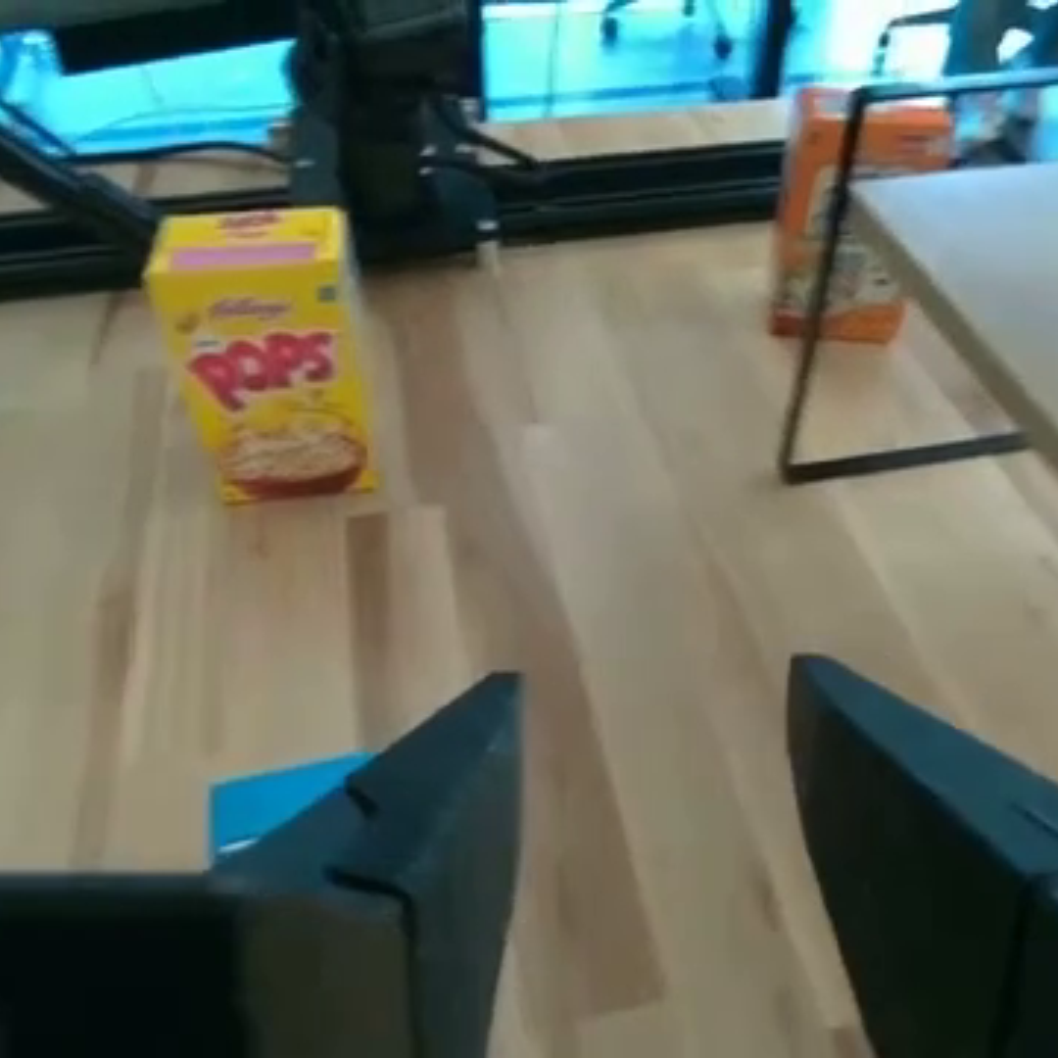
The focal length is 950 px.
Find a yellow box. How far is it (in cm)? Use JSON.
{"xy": [251, 268], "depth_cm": 36.0}
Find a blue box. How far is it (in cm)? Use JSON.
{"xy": [265, 797], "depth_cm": 20.4}
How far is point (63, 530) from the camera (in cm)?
42.9
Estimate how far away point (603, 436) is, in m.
0.475
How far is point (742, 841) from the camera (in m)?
0.326
